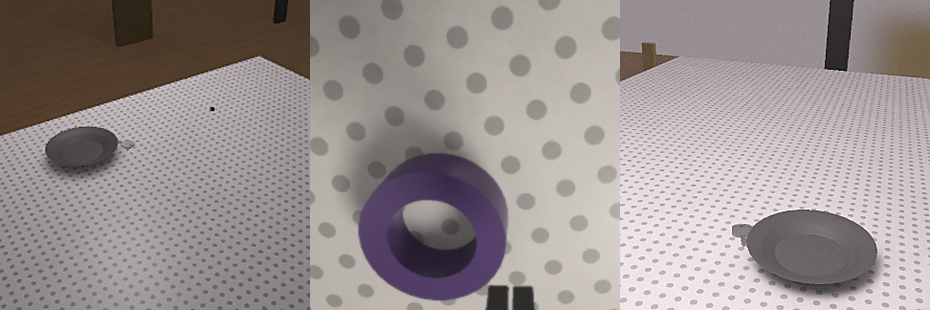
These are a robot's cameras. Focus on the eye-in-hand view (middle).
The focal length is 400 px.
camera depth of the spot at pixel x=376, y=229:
14.3 centimeters
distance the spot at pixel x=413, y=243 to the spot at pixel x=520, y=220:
4.4 centimeters
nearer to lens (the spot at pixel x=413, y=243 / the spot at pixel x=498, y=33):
the spot at pixel x=498, y=33
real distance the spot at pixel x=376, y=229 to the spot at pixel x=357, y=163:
2.8 centimeters
